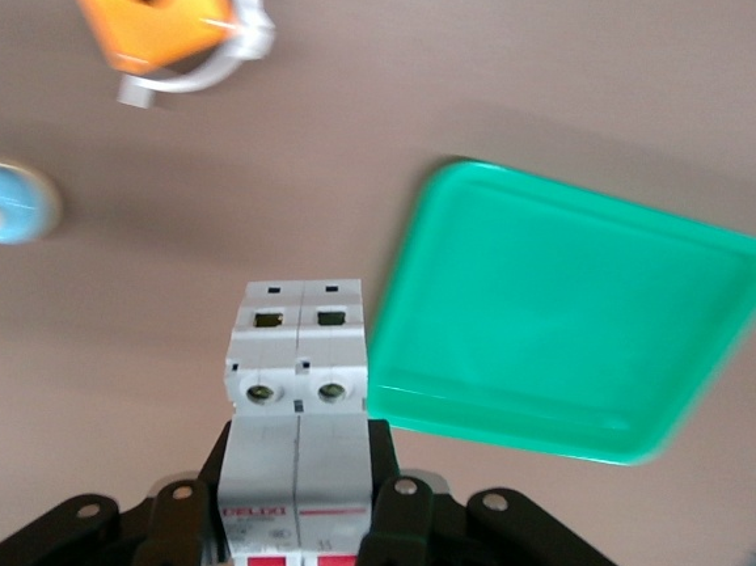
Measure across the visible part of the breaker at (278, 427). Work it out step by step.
Real size ≈ 3.5 cm
Endpoints: (231, 427), (367, 427)
Size in pixels = 367 - 231 = 136 px
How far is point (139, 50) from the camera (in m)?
0.303
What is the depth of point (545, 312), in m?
0.472
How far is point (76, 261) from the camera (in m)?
0.422
